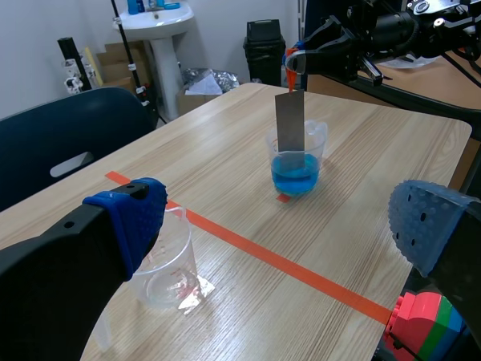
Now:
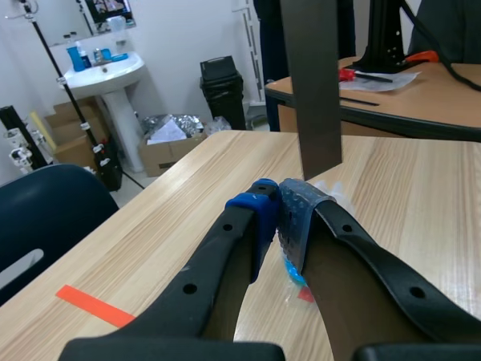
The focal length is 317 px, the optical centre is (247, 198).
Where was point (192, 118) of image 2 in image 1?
[231, 76]
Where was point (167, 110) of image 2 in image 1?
[209, 65]
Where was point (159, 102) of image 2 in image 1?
[202, 55]
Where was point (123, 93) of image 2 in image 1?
[170, 42]
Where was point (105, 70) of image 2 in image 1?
[156, 17]
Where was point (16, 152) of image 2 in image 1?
[70, 81]
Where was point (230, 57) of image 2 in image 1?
[277, 21]
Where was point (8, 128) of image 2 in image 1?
[66, 58]
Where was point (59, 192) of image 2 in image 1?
[111, 109]
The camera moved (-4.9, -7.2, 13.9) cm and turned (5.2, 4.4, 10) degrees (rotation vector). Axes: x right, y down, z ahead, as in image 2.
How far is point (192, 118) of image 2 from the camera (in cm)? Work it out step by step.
In image 1: (231, 76)
Lens distortion: small
Without the rotation = (231, 76) rotated by (-5.2, -4.4, -10) degrees = (189, 114)
Shift in y = 114 - 118 = -4 px, too small to triangulate
Depth ≈ 236.7 cm
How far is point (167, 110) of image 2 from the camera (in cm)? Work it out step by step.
In image 1: (209, 65)
Lens distortion: small
Without the rotation = (209, 65) rotated by (-5.2, -4.4, -10) degrees = (166, 106)
Shift in y = 106 - 110 = -4 px, too small to triangulate
Depth ≈ 255.6 cm
